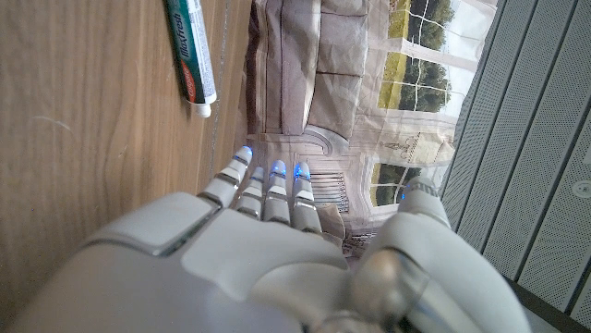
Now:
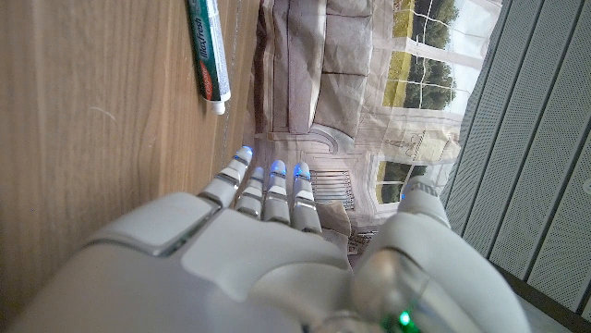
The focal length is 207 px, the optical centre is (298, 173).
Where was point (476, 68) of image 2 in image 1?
[471, 71]
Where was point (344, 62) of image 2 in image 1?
[339, 62]
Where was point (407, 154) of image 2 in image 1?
[402, 157]
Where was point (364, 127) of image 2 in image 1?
[358, 128]
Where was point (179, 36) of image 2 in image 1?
[155, 33]
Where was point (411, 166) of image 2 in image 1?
[405, 168]
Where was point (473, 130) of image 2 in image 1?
[465, 134]
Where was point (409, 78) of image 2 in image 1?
[404, 79]
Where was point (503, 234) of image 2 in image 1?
[495, 235]
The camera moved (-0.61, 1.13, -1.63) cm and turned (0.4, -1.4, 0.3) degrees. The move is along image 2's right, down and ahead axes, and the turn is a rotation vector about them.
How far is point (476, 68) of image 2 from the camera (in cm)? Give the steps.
Same point in image 1: (471, 71)
Lens distortion: small, but non-square pixels can throw off triangulation
Depth ≈ 74.4 cm
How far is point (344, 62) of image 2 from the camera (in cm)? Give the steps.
Same point in image 1: (339, 62)
Lens distortion: small, but non-square pixels can throw off triangulation
Depth ≈ 64.8 cm
